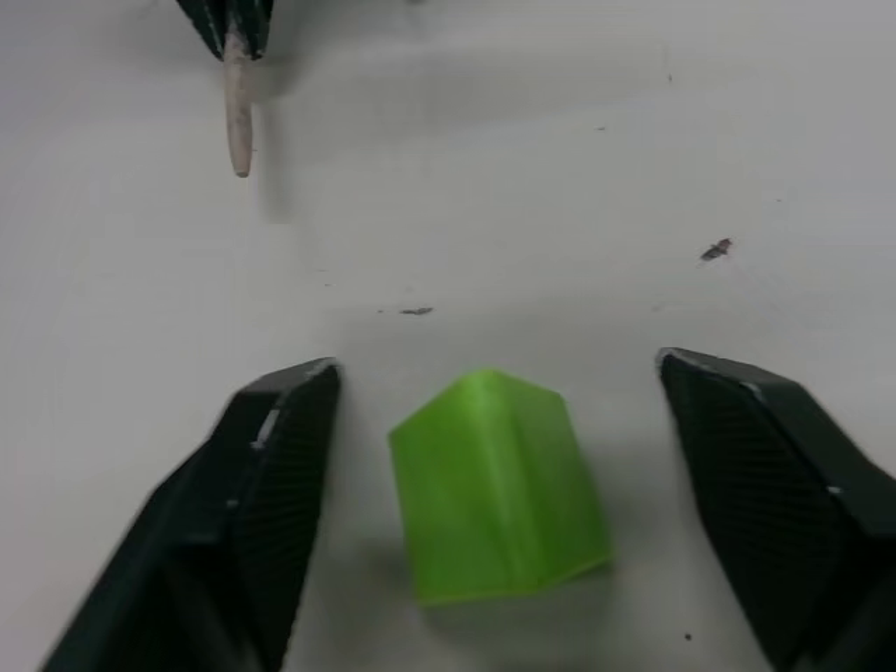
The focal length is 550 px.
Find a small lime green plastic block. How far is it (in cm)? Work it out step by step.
Position in the image: (501, 517)
Endpoints: (473, 372), (518, 594)
Apparent span = sqrt((518 - 473)^2 + (594 - 372)^2) = 227 px
True span ≈ 3.0 cm
Depth = focal length * true span / apparent span = 550 * 3.0 / 227 = 7.3 cm
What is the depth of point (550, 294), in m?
0.106
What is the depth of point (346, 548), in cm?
8.9
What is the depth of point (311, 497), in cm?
8.7
